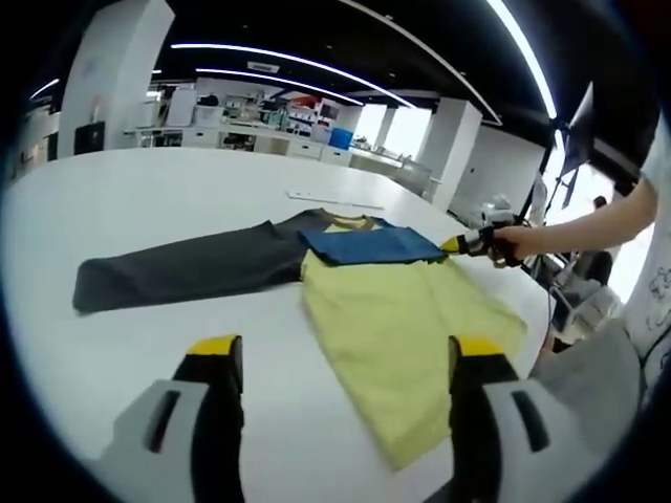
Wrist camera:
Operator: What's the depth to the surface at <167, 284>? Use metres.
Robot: The depth is 0.186 metres.
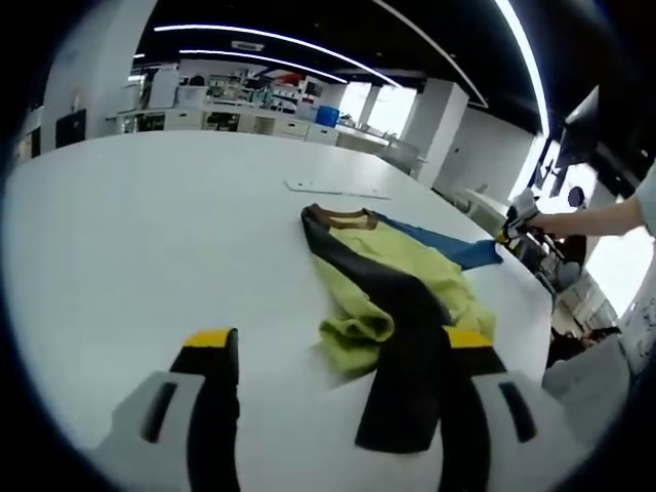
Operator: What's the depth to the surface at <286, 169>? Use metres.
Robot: The depth is 0.528 metres.
